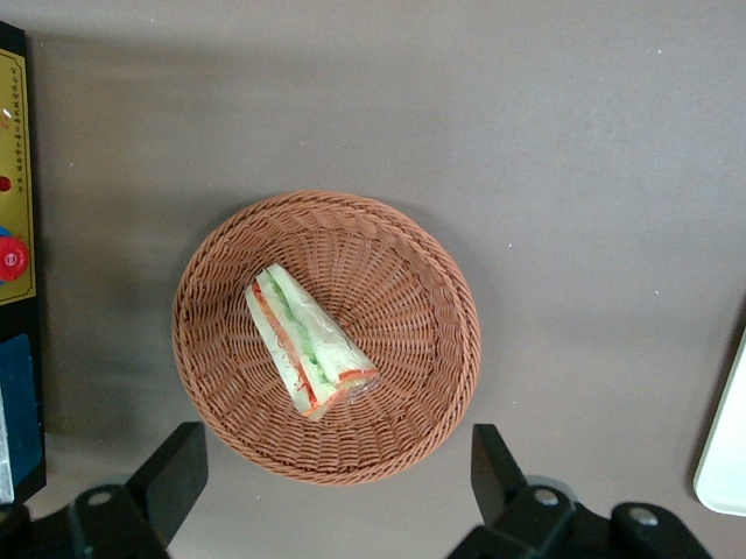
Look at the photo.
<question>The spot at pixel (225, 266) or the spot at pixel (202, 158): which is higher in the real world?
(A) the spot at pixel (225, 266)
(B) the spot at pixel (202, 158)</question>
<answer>A</answer>
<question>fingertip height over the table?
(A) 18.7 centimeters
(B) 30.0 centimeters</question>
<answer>B</answer>
